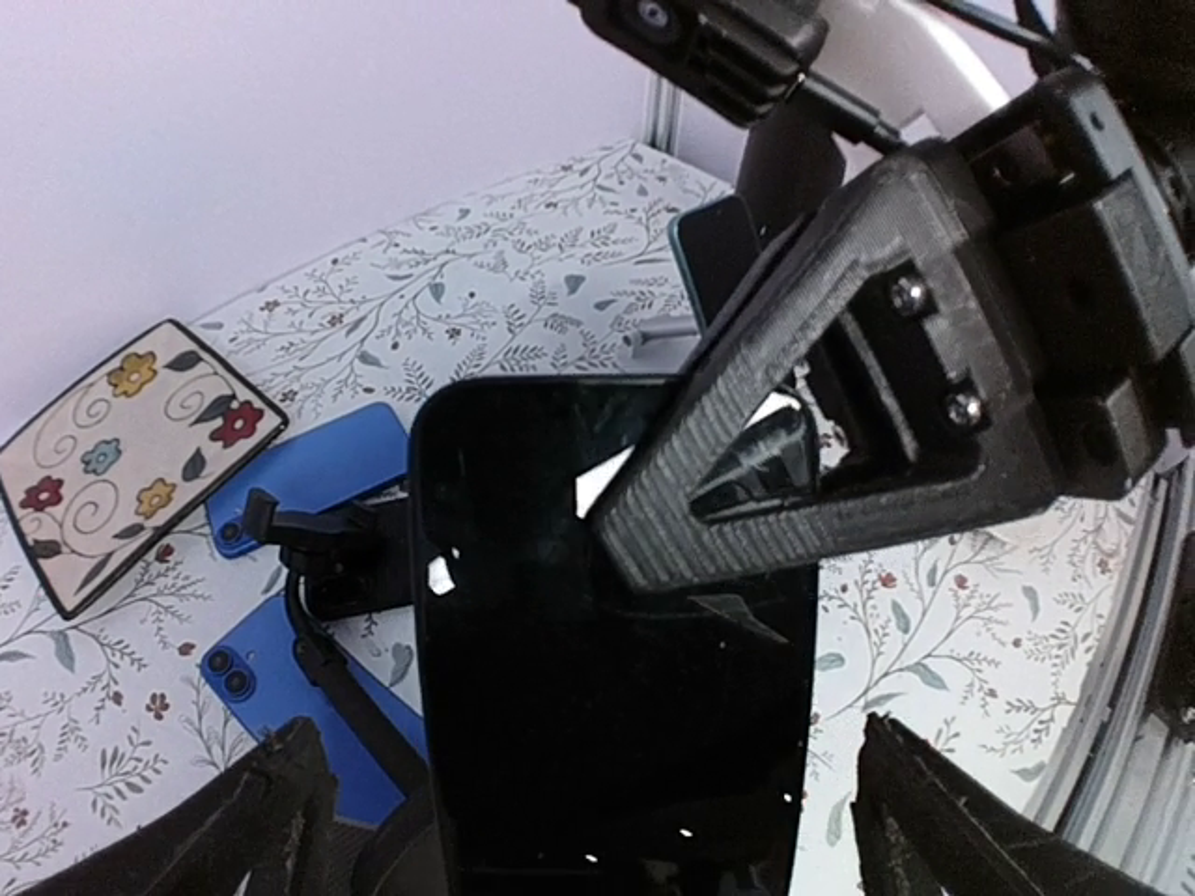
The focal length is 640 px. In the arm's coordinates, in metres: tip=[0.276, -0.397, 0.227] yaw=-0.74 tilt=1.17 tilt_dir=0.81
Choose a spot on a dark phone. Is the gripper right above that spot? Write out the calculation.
Dark phone: pixel (620, 728)
Going straight down, the gripper lands at: (589, 774)
Gap right in the image ≈ 0.005 m
Gap up in the image ≈ 0.008 m
Image right, in the arm's axes = (cos(yaw), sin(yaw)) = (cos(-0.74), sin(-0.74)) = (0.738, -0.674)
Image up, in the arm's axes = (-sin(yaw), cos(yaw)) = (0.674, 0.738)
Move = gap right × image right + gap up × image up = 0.005 × (0.738, -0.674) + 0.008 × (0.674, 0.738) = (0.009, 0.003) m
New position = tip + move = (0.276, -0.397) + (0.009, 0.003) = (0.285, -0.394) m
Distance to move = √(0.009² + 0.003²) = 0.009 m
Lined up (within 0.02 m)? 0.009 < 0.02, so yes
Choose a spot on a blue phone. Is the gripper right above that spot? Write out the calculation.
Blue phone: pixel (254, 672)
Going straight down, the gripper lands at: (589, 774)
Gap right in the image ≈ -0.169 m
Gap up in the image ≈ 0.077 m
Image right, in the arm's axes = (cos(yaw), sin(yaw)) = (cos(-0.74), sin(-0.74)) = (0.738, -0.674)
Image up, in the arm's axes = (-sin(yaw), cos(yaw)) = (0.674, 0.738)
Move = gap right × image right + gap up × image up = -0.169 × (0.738, -0.674) + 0.077 × (0.674, 0.738) = (-0.073, 0.171) m
New position = tip + move = (0.276, -0.397) + (-0.073, 0.171) = (0.203, -0.226) m
Distance to move = √((-0.073)² + 0.171²) = 0.186 m
Lined up (within 0.02 m)? 0.186 ≥ 0.02, so no
